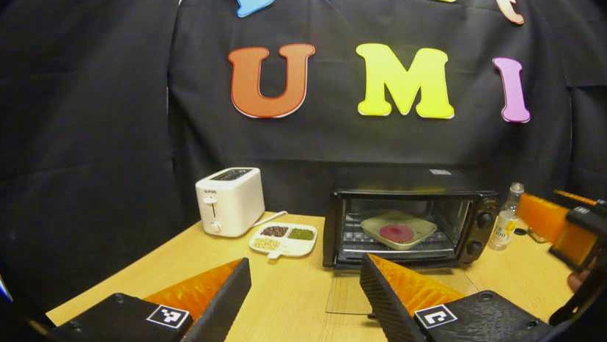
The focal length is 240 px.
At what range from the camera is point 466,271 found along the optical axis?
1.218ft

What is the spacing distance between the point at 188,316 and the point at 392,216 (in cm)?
55.0

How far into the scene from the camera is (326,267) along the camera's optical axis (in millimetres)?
465

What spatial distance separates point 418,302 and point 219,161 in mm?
907

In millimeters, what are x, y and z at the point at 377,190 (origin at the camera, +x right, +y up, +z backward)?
(130, -40, -398)

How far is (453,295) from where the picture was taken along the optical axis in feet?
0.220

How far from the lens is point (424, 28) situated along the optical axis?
2.204 feet

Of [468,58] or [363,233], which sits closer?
[363,233]

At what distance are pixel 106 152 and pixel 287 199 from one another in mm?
711

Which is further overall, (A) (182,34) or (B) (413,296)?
(A) (182,34)

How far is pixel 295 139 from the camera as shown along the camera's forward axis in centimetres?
83.0

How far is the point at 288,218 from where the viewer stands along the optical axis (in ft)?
2.404

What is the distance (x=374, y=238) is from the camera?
0.479 m

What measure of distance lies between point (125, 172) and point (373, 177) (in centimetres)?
82.9

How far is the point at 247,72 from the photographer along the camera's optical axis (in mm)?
801

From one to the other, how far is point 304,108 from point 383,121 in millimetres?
285

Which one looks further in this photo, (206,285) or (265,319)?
(265,319)

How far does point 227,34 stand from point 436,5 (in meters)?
0.906

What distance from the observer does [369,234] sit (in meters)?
0.494

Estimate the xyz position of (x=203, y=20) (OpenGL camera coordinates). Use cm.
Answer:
(-44.6, 73.7, -75.6)

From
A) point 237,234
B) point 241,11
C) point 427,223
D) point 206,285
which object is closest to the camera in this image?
point 206,285

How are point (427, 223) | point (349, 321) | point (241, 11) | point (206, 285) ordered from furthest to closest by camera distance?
point (241, 11) > point (427, 223) > point (349, 321) > point (206, 285)

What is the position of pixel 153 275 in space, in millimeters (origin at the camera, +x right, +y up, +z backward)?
(-317, -255, -374)
